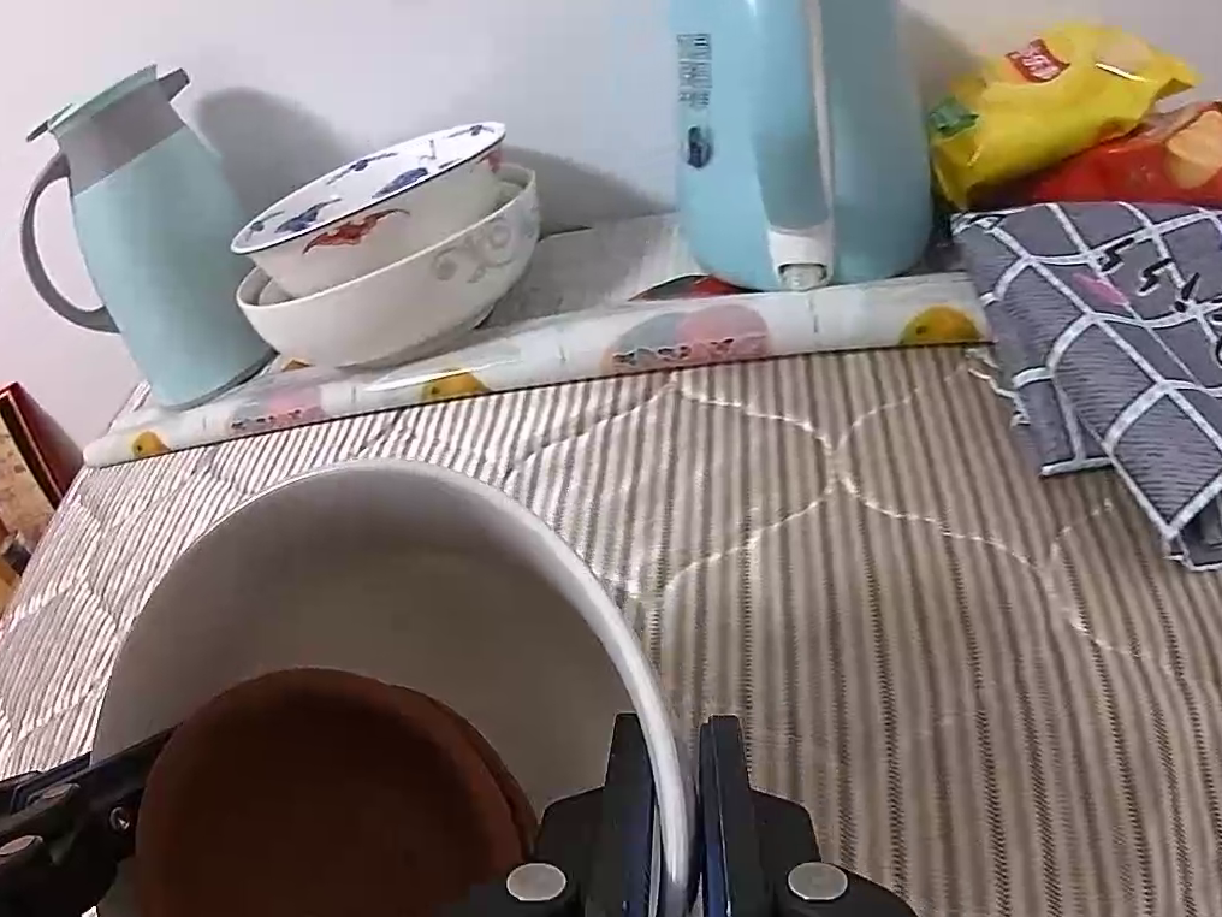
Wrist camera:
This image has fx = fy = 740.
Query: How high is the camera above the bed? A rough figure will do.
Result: 9 inches.
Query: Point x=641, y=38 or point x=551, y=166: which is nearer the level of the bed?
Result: Point x=551, y=166.
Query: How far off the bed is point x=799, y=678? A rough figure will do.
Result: 0 inches.
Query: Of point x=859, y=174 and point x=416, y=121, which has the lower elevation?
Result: Point x=859, y=174.
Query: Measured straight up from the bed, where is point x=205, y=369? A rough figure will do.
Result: 1 inch.
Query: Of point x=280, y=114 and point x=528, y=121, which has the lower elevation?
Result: Point x=528, y=121.
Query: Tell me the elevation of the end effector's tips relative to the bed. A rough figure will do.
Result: 4 inches.
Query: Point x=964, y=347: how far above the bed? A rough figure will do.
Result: 0 inches.
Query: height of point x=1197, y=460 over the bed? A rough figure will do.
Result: 2 inches.
